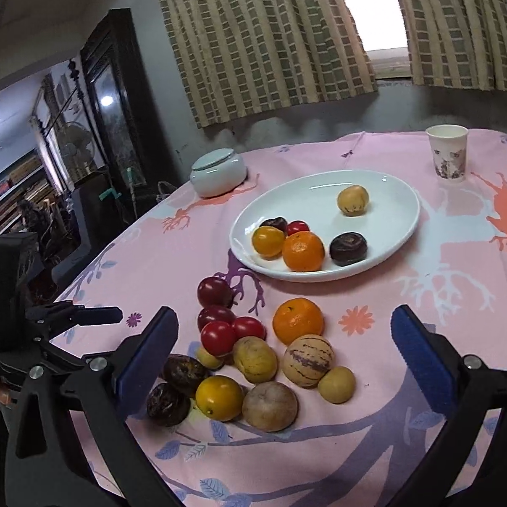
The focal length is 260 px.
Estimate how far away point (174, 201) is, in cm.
60.9
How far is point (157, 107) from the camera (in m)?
1.340
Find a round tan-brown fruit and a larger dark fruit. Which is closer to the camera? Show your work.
Round tan-brown fruit: pixel (271, 405), depth ≈ 14.9 cm
Larger dark fruit: pixel (346, 248), depth ≈ 26.3 cm
Compare the depths: 14.9 < 26.3
Answer: round tan-brown fruit
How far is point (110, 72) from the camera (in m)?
1.081
